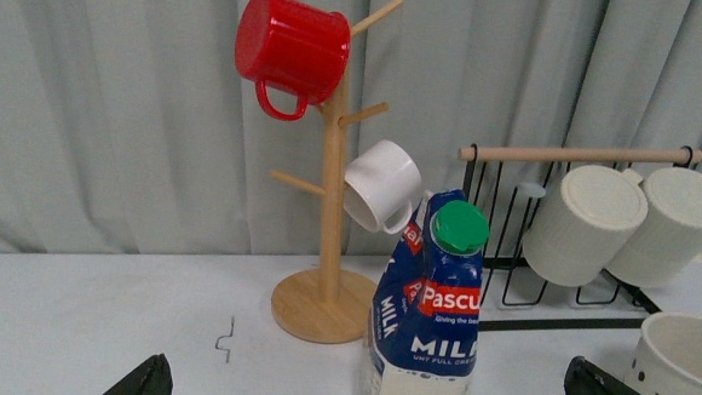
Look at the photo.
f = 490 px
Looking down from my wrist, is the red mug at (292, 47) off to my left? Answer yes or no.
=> yes
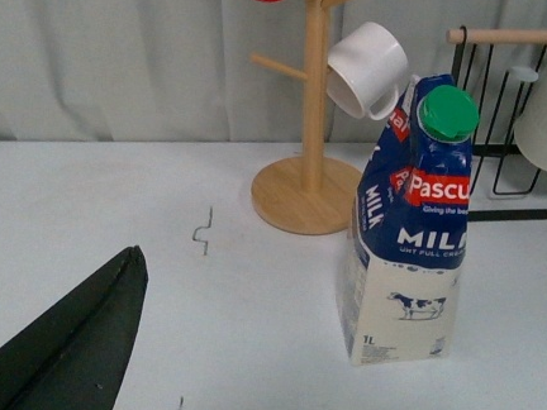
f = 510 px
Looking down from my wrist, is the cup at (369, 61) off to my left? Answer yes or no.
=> no
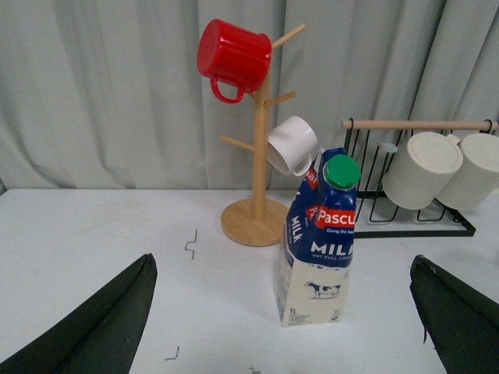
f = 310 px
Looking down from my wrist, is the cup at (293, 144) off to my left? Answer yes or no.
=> no
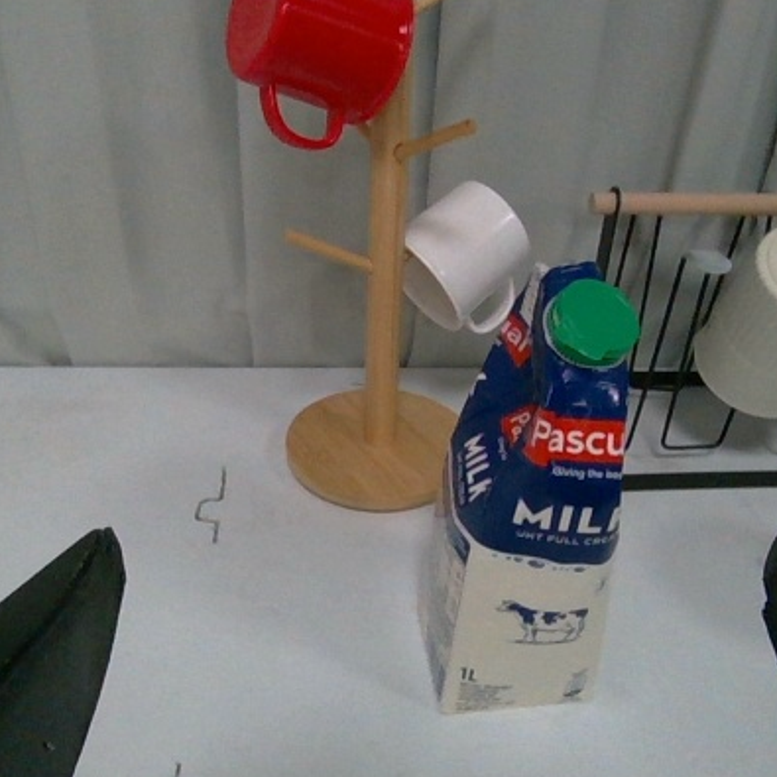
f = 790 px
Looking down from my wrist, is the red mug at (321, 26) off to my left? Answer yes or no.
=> yes
